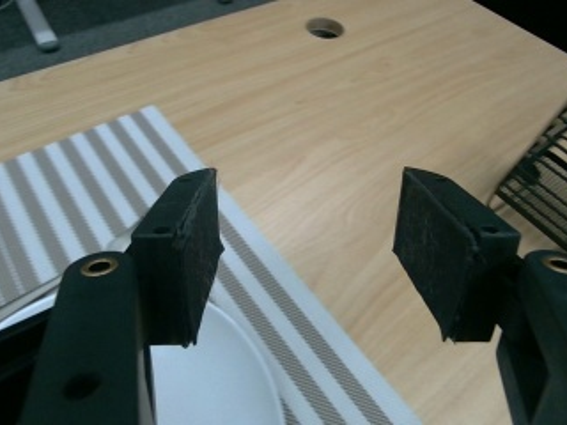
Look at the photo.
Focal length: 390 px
How far back from the lens is the plate at x=213, y=379, in m?
Answer:
approximately 0.237m
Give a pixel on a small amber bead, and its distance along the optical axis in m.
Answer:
No small amber bead in view, so I can't say.
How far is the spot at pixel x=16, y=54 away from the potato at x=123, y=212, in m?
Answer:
No potato in view, so I can't say.
